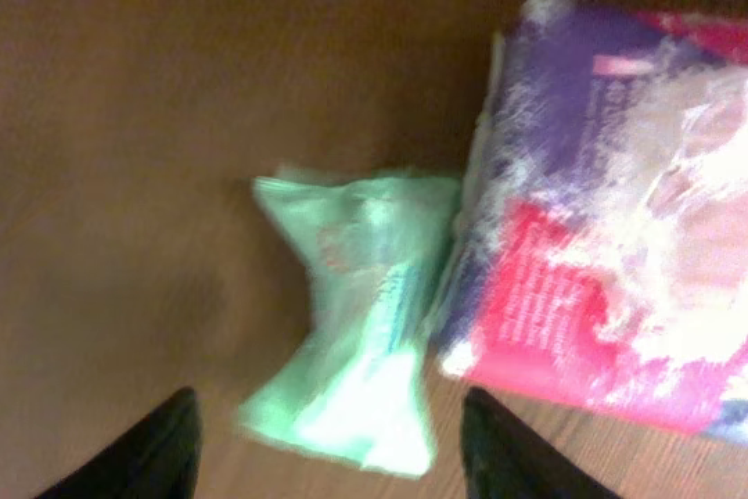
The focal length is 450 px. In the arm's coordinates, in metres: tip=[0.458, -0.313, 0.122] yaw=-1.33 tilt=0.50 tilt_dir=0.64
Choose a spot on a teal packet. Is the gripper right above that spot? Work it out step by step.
Teal packet: pixel (341, 408)
Spot straight below the gripper: (365, 346)
Gap right in the picture ≈ -0.009 m
Gap up in the picture ≈ -0.026 m
Picture right, in the arm's axes = (cos(yaw), sin(yaw)) = (cos(-1.33), sin(-1.33)) = (0.238, -0.971)
Picture up, in the arm's axes = (-sin(yaw), cos(yaw)) = (0.971, 0.238)
Move = gap right × picture right + gap up × picture up = -0.009 × (0.238, -0.971) + (-0.026) × (0.971, 0.238) = (-0.027, 0.003) m
Goal = tip + move = (0.458, -0.313) + (-0.027, 0.003) = (0.431, -0.310) m
Length of the move = √((-0.027)² + 0.003²) = 0.027 m
Lined up (within 0.02 m)? 0.027 ≥ 0.02, so no
